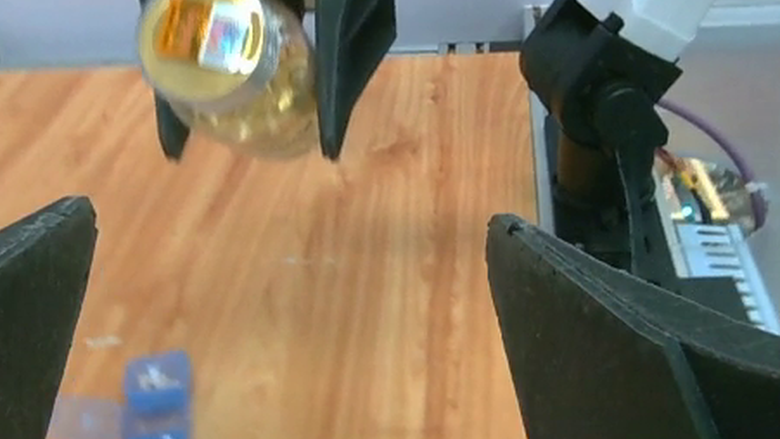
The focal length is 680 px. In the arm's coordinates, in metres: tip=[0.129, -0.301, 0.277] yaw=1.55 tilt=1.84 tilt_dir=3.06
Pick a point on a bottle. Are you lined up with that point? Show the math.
Bottle: pixel (223, 52)
Going straight down, the gripper lands: below the image
Error right in the image ≈ -0.015 m
Error up in the image ≈ 0.054 m
Image right, in the arm's axes = (cos(yaw), sin(yaw)) = (cos(1.55), sin(1.55)) = (0.021, 1.000)
Image up, in the arm's axes = (-sin(yaw), cos(yaw)) = (-1.000, 0.021)
Move = error right × image right + error up × image up = -0.015 × (0.021, 1.000) + 0.054 × (-1.000, 0.021) = (-0.054, -0.014) m
New position = tip + move = (0.129, -0.301) + (-0.054, -0.014) = (0.075, -0.315) m
Length of the move = √((-0.054)² + (-0.014)²) = 0.056 m
Lined up (within 0.02 m)? 0.056 ≥ 0.02, so no
